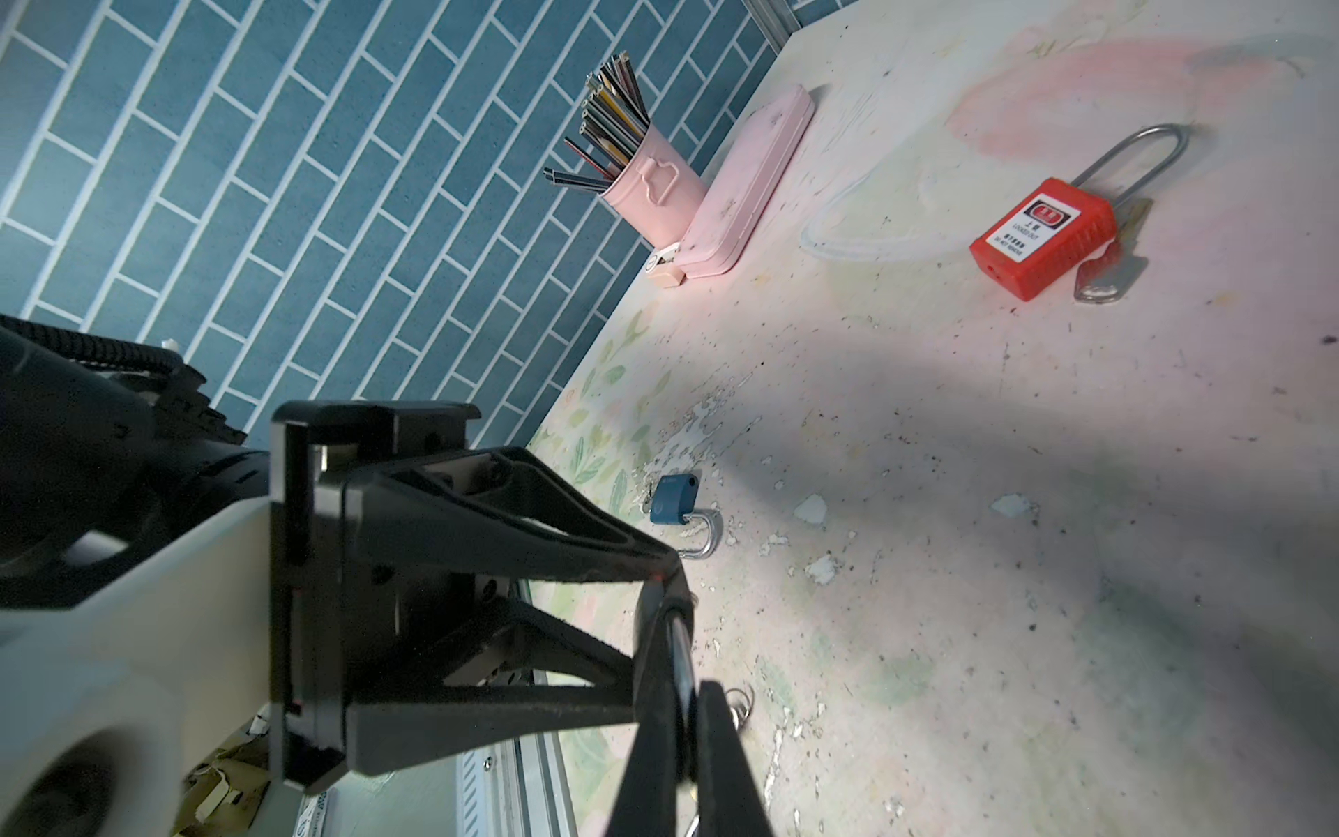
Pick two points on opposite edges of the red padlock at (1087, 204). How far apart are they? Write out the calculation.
Real size ≈ 3.2 cm
Edge pixels: (1071, 182), (1112, 238)
Size in the image = √((1112 - 1071)² + (238 - 182)²) = 69 px
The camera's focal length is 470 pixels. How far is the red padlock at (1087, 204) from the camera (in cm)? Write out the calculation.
Distance from the camera = focal length · real size / size in the image = 470 · 3.2 / 69 = 21.8 cm
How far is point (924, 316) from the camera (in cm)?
28.2
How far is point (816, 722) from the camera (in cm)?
22.6
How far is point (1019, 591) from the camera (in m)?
0.19
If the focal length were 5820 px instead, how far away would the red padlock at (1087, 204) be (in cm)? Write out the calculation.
Distance from the camera = focal length · real size / size in the image = 5820 · 3.2 / 69 = 269.9 cm
